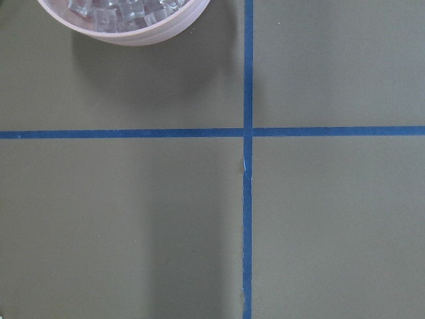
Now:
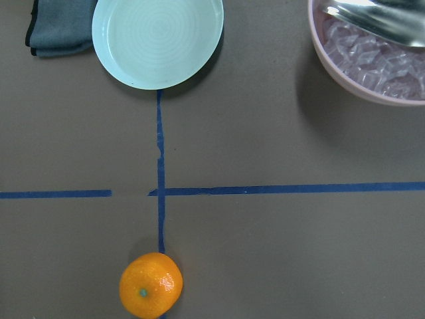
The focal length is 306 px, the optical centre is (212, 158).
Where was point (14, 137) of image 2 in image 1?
out of view
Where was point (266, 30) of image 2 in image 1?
out of view
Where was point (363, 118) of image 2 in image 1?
[129, 64]
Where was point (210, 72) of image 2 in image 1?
out of view
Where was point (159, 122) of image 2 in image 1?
out of view
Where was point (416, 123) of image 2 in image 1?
[177, 70]
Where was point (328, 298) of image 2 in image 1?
[87, 242]
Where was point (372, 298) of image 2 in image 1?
[126, 242]
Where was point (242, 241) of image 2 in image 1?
[13, 186]
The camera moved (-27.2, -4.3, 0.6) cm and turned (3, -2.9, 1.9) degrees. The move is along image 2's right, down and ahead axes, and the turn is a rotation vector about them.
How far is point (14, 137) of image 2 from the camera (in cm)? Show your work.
In image 1: out of view, so can't triangulate
Depth by eye ≈ 46.7 cm
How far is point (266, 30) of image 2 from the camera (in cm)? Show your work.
In image 1: out of view, so can't triangulate
Depth by eye ≈ 40.9 cm
